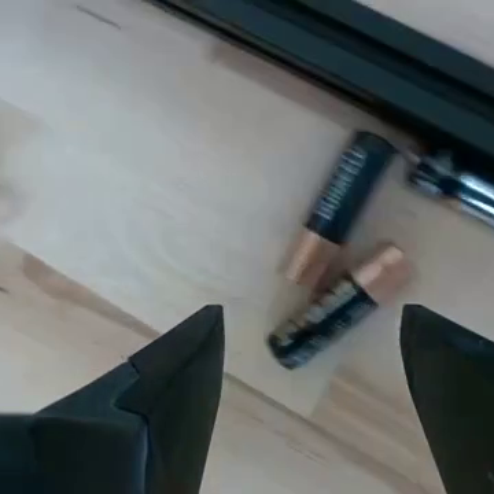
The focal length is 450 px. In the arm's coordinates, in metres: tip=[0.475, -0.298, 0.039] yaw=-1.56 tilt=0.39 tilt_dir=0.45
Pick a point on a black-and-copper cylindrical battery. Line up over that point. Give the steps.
Black-and-copper cylindrical battery: pixel (371, 283)
Spot straight below the gripper: (318, 313)
Offset right in the image ~ 0.015 m
Offset up in the image ~ 0.010 m
Image right, in the arm's axes = (cos(yaw), sin(yaw)) = (cos(-1.56), sin(-1.56)) = (0.011, -1.000)
Image up, in the arm's axes = (-sin(yaw), cos(yaw)) = (1.000, 0.011)
Move = offset right * image right + offset up * image up = 0.015 * (0.011, -1.000) + 0.010 * (1.000, 0.011) = (0.010, -0.015) m
New position = tip + move = (0.475, -0.298) + (0.010, -0.015) = (0.485, -0.313) m
Length of the move = sqrt(0.010**2 + (-0.015)**2) = 0.018 m
Lined up before moving (within 0.02 m)? 0.018 < 0.02, so yes
